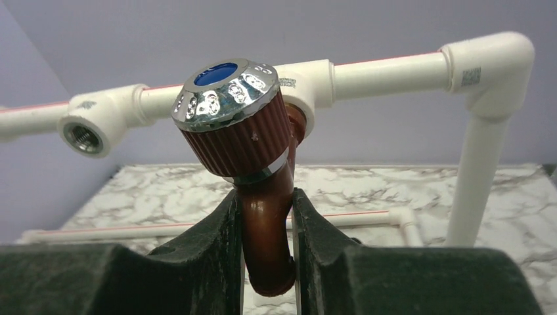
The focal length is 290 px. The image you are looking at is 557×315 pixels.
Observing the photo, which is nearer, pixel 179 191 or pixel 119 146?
pixel 179 191

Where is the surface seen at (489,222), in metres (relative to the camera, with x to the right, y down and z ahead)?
(0.377, 0.115, 0.509)

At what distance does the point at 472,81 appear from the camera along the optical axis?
17.0cm

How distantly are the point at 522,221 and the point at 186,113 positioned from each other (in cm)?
62.6

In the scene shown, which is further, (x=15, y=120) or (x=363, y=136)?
(x=363, y=136)

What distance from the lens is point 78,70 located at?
731 mm

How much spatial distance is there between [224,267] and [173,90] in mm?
163

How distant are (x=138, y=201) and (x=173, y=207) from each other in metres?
0.122

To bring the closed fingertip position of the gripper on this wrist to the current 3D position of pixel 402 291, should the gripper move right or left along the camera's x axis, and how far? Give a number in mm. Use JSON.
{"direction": "right", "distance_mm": 19}

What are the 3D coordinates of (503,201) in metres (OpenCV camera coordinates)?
(0.429, 0.081, 0.541)

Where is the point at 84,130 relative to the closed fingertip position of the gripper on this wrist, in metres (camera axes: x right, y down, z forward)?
(-0.134, -0.039, 0.052)

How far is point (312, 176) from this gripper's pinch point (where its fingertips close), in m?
0.559

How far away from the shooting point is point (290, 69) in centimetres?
18.6

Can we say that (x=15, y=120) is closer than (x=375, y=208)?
Yes

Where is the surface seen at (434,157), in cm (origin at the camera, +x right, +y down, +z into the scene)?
(35.4, -0.5, 65.1)

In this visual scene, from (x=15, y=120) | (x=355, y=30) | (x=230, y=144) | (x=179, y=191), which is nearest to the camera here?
(x=230, y=144)

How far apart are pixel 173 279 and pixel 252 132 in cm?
5.2

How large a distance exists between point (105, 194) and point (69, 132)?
2.330 ft

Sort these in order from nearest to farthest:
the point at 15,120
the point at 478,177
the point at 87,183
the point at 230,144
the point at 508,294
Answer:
the point at 508,294, the point at 230,144, the point at 478,177, the point at 15,120, the point at 87,183

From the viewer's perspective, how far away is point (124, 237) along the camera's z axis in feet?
2.132

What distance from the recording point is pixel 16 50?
26.73 inches

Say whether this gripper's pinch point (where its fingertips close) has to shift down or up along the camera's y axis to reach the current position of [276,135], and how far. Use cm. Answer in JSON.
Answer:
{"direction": "up", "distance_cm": 2.7}

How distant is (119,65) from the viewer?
0.689 metres

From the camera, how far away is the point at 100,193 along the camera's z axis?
81.2cm

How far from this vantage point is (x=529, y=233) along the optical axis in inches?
18.85

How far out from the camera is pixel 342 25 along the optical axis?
52.1cm

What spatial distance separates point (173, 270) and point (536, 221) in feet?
2.141
